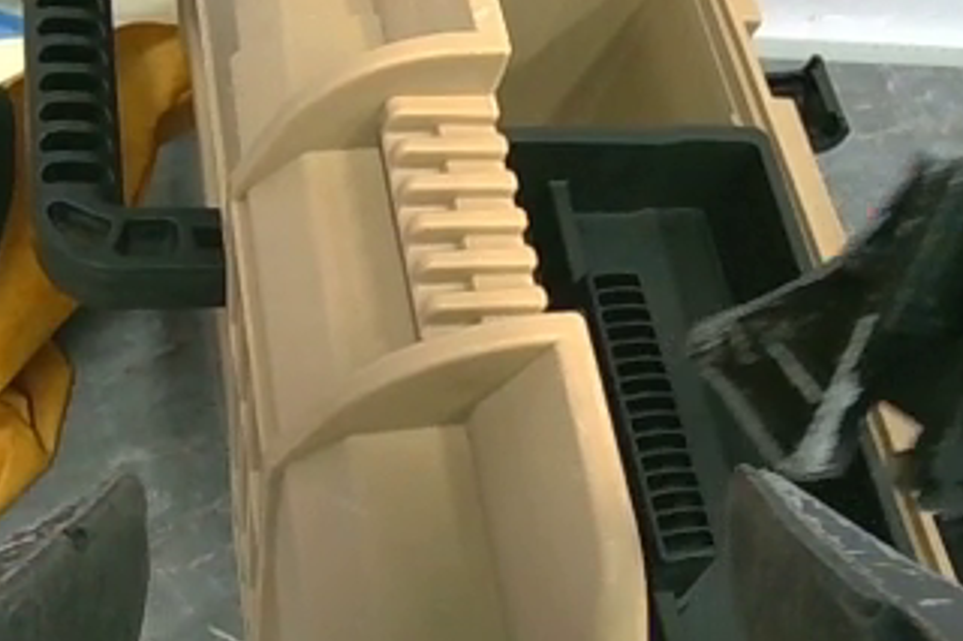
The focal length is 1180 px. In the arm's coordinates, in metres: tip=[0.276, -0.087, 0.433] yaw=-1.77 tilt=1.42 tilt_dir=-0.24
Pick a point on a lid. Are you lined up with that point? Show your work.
Lid: pixel (443, 579)
Where the gripper would land if lowered vertically: (386, 589)
Error right in the image: about 0.008 m
Error up in the image: about 0.003 m
Image right, in the arm's axes = (cos(yaw), sin(yaw)) = (cos(-1.77), sin(-1.77)) = (-0.198, -0.980)
Image up, in the arm's axes = (-sin(yaw), cos(yaw)) = (0.980, -0.198)
Move = error right * image right + error up * image up = 0.008 * (-0.198, -0.980) + 0.003 * (0.980, -0.198) = (0.001, -0.008) m
Goal = tip + move = (0.276, -0.087) + (0.001, -0.008) = (0.277, -0.095) m
Distance to move = sqrt(0.001^2 + (-0.008)^2) = 0.008 m
Lined up (within 0.02 m)? 0.008 < 0.02, so yes
